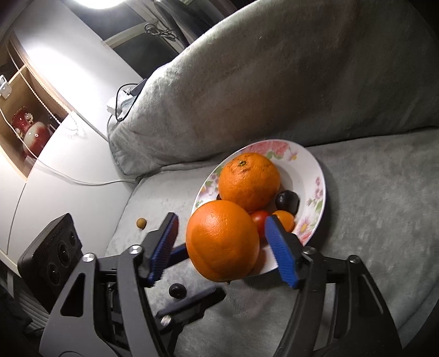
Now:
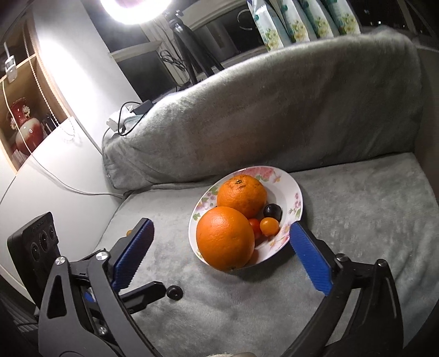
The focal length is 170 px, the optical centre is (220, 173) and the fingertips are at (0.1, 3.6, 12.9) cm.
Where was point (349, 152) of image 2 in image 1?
[383, 122]
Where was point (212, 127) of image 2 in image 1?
[205, 97]
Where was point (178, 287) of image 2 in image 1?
[181, 286]
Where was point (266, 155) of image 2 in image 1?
[279, 125]
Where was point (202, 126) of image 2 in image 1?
[195, 98]
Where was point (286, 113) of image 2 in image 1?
[297, 69]
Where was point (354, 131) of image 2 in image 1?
[387, 94]
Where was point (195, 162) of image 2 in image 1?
[196, 140]
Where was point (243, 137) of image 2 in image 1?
[245, 105]
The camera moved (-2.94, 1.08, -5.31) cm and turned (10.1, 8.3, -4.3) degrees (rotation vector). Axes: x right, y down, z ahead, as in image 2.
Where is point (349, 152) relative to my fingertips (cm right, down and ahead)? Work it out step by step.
Same point in image 1: (383, 122)
Lens distortion: too large to triangulate
Depth by eye ≈ 20.9 cm
Right of the camera ≈ 20.4 cm
Down from the camera ≈ -3.2 cm
Offset = (right, down, depth) − fingertips = (20.4, -3.2, 20.9) − (0.1, 3.6, 12.9) = (20.3, -6.8, 8.0) cm
Between the fingers? no
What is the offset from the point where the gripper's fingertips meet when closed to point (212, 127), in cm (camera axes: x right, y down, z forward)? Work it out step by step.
Same point in image 1: (205, 97)
Lens distortion: small
Without the rotation = (205, 97) rotated by (-10.1, -8.3, 4.3) degrees = (186, 128)
Shift in x = 186 − 212 = -26 px
Pixels from centre = 186 − 220 = -34 px
Depth = (focal length × move right − pixels from centre × move ahead) / shift = (170 × (-2.94) − (-34) × (-5.31)) / (-26) = (-499.8 − 180.54) / (-26) = -680.34 / (-26) = 26.2 cm
Right of the camera ≈ -1.3 cm
Down from the camera ≈ -7.3 cm
Offset = (right, down, depth) − fingertips = (-1.3, -7.3, 26.2) − (0.1, 3.6, 12.9) = (-1.4, -10.9, 13.3) cm
Between the fingers? no
